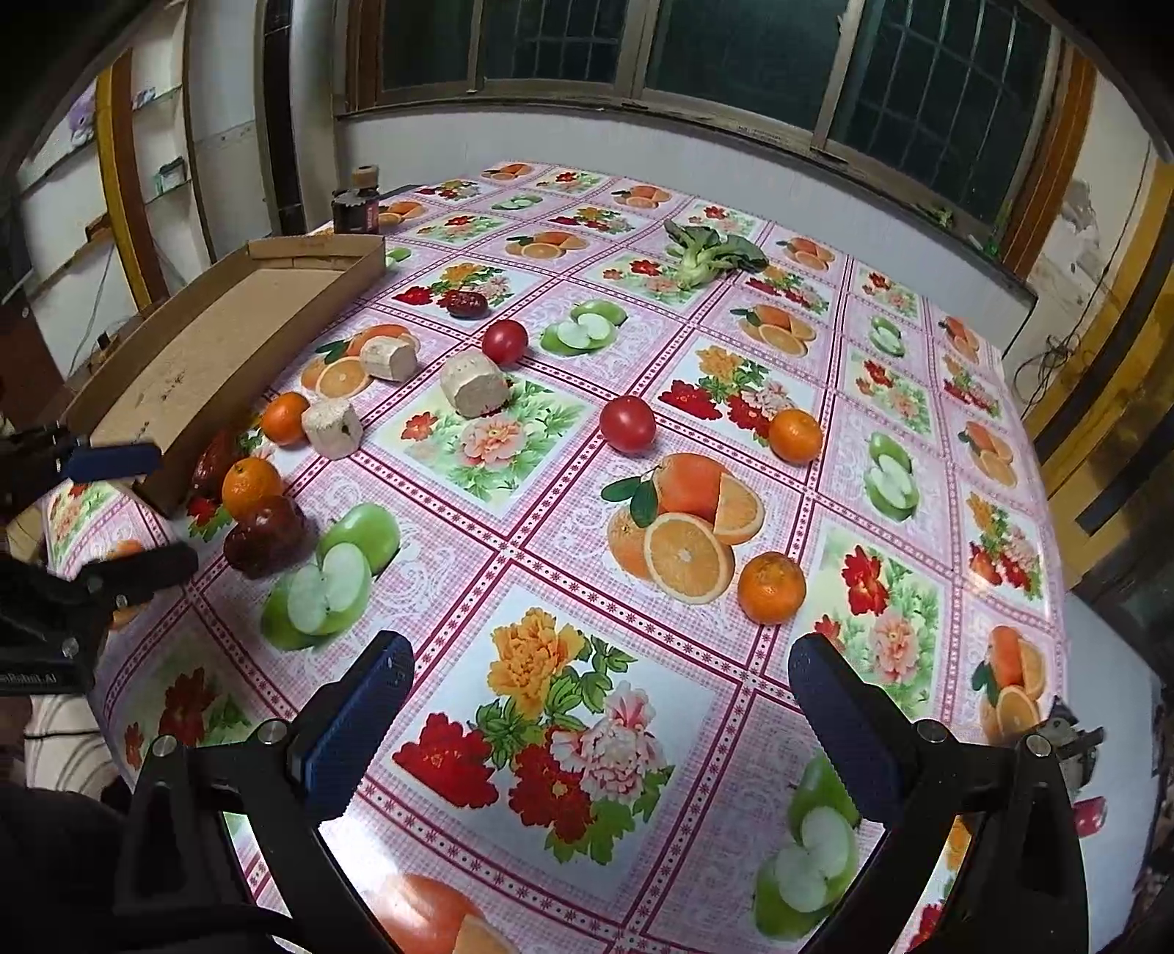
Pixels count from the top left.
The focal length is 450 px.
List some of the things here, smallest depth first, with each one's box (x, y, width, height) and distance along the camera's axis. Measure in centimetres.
- orange tangerine: [737, 551, 69, 74]; 17.8 cm
- orange tangerine: [222, 456, 61, 64]; 17.9 cm
- orange tangerine: [644, 513, 90, 92]; 20.9 cm
- white tofu chunk: [302, 398, 61, 62]; 21.1 cm
- orange tangerine: [607, 506, 45, 74]; 21.2 cm
- orange tangerine: [714, 473, 51, 72]; 22.5 cm
- red tomato: [600, 396, 56, 58]; 22.9 cm
- orange tangerine: [653, 452, 75, 72]; 23.4 cm
- white tofu chunk: [440, 351, 68, 67]; 23.5 cm
- orange tangerine: [768, 408, 55, 57]; 23.7 cm
- white tofu chunk: [359, 337, 59, 45]; 24.4 cm
- red tomato: [481, 319, 47, 47]; 26.4 cm
- orange tangerine: [316, 357, 55, 41]; 26.8 cm
- green leafy vegetable: [665, 220, 103, 69]; 36.7 cm

